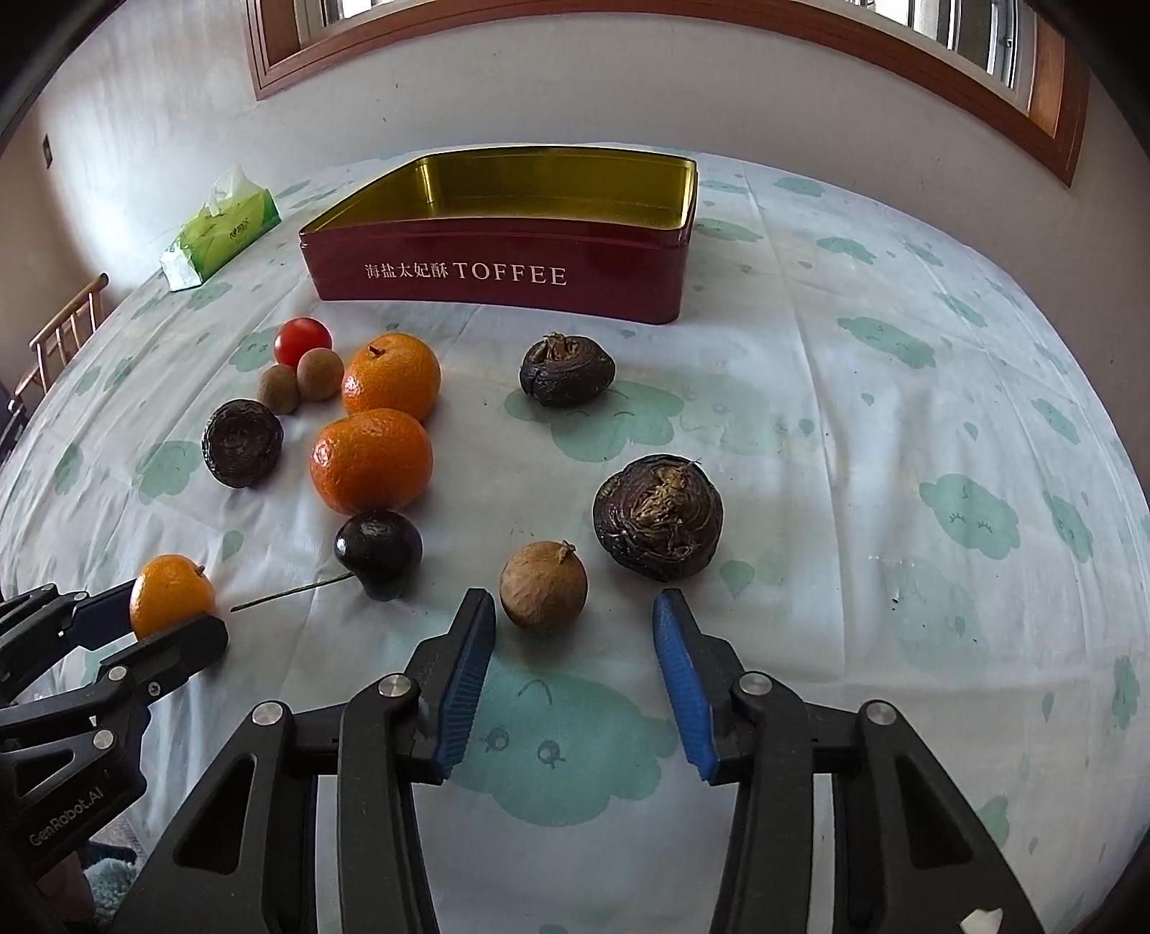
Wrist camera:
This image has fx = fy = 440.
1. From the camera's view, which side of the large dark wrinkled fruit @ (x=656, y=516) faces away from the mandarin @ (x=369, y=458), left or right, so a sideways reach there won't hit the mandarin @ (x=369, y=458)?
Right.
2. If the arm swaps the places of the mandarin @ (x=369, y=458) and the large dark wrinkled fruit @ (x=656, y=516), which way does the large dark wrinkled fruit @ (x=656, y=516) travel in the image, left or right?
Left.
